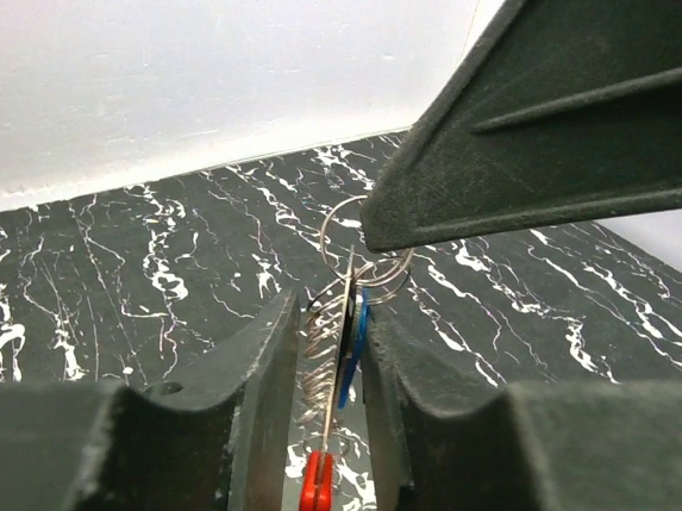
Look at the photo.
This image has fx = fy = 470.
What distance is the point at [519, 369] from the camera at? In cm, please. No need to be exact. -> 41 centimetres
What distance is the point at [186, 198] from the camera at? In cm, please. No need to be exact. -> 54 centimetres
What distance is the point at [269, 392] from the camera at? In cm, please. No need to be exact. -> 7 centimetres
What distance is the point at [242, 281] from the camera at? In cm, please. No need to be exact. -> 45 centimetres
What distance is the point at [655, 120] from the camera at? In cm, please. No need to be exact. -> 9 centimetres
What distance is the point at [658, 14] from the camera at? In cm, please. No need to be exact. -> 9 centimetres
